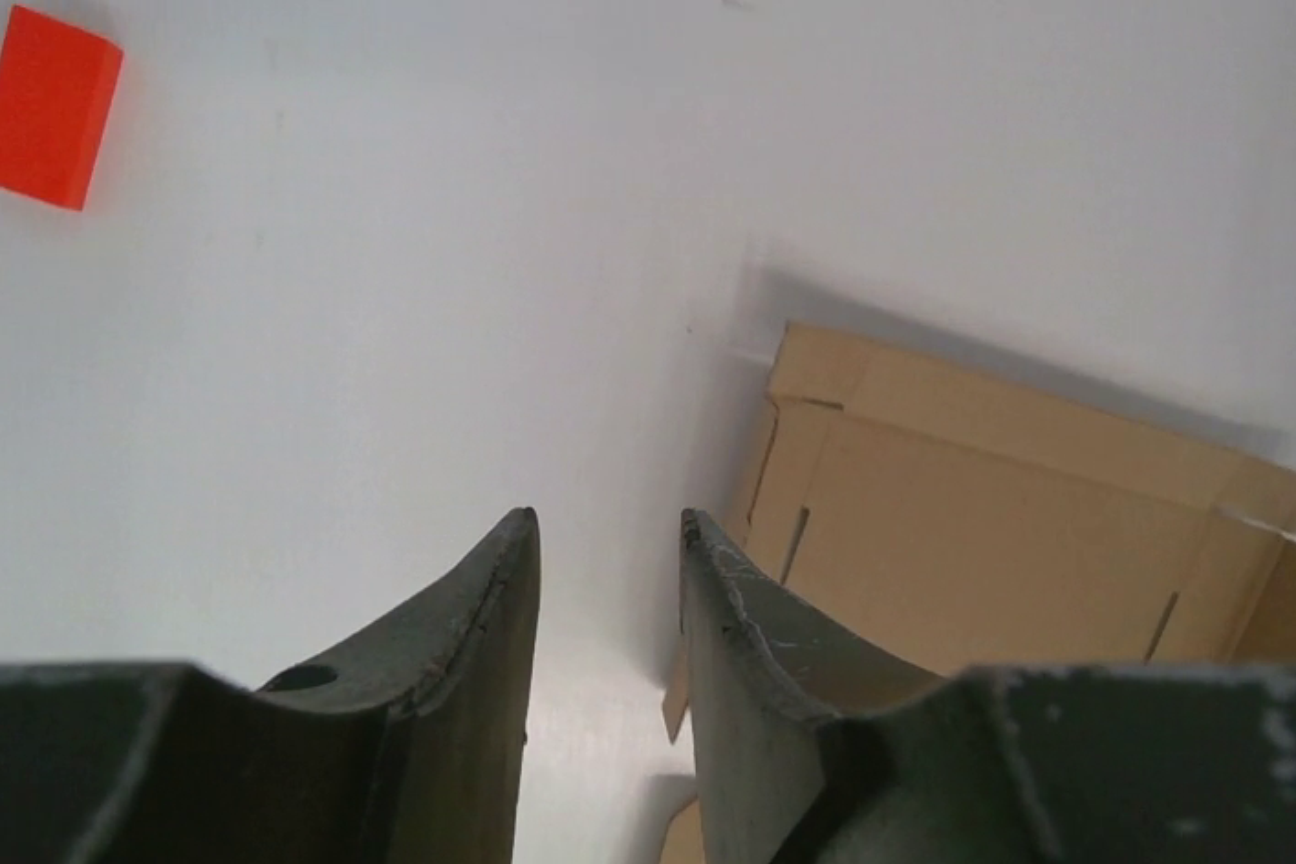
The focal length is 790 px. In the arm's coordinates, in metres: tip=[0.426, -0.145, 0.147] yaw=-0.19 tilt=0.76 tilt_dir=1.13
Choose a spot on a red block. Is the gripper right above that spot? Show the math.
Red block: pixel (59, 64)
Where the gripper would land: (519, 429)
Gap right in the picture ≈ -0.132 m
Gap up in the picture ≈ 0.111 m
Picture right, in the arm's axes = (cos(yaw), sin(yaw)) = (cos(-0.19), sin(-0.19)) = (0.982, -0.189)
Picture up, in the arm's axes = (-sin(yaw), cos(yaw)) = (0.189, 0.982)
Move = gap right * picture right + gap up * picture up = -0.132 * (0.982, -0.189) + 0.111 * (0.189, 0.982) = (-0.109, 0.134) m
New position = tip + move = (0.426, -0.145) + (-0.109, 0.134) = (0.317, -0.011) m
Distance to move = sqrt((-0.109)^2 + 0.134^2) = 0.173 m
Lined up (within 0.02 m)? 0.173 >= 0.02, so no
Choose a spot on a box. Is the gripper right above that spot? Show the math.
Box: pixel (1002, 524)
Where the gripper would land: (519, 429)
Gap right in the picture ≈ 0.206 m
Gap up in the picture ≈ -0.049 m
Picture right, in the arm's axes = (cos(yaw), sin(yaw)) = (cos(-0.19), sin(-0.19)) = (0.982, -0.189)
Picture up, in the arm's axes = (-sin(yaw), cos(yaw)) = (0.189, 0.982)
Move = gap right * picture right + gap up * picture up = 0.206 * (0.982, -0.189) + (-0.049) * (0.189, 0.982) = (0.193, -0.087) m
New position = tip + move = (0.426, -0.145) + (0.193, -0.087) = (0.619, -0.232) m
Distance to move = sqrt(0.193^2 + (-0.087)^2) = 0.212 m
Lined up (within 0.02 m)? 0.212 >= 0.02, so no
